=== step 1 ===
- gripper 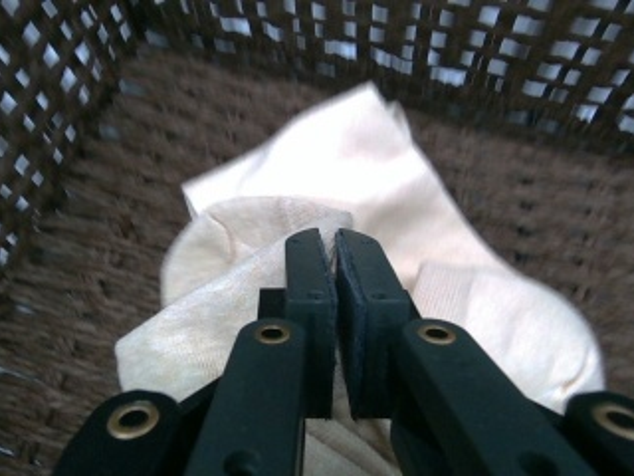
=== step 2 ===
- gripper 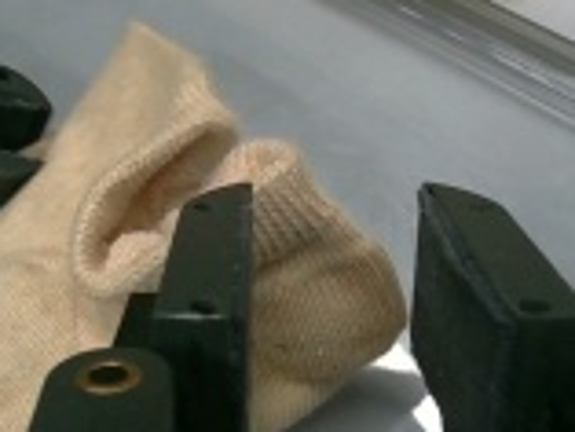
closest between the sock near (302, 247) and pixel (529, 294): pixel (529, 294)
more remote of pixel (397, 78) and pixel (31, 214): pixel (397, 78)
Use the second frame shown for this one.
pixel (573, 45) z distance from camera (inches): 6.4
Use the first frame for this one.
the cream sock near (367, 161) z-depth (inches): 6.0
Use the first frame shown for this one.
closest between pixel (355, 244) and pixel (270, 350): pixel (270, 350)
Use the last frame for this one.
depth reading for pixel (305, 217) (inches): 3.8
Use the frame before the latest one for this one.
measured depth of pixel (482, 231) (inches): 6.8
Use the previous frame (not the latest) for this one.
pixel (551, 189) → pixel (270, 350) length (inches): 6.2
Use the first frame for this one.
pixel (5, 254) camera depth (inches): 5.8
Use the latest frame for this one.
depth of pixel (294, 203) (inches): 3.8
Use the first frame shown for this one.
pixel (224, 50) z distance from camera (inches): 7.8
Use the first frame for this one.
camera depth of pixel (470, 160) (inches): 7.2
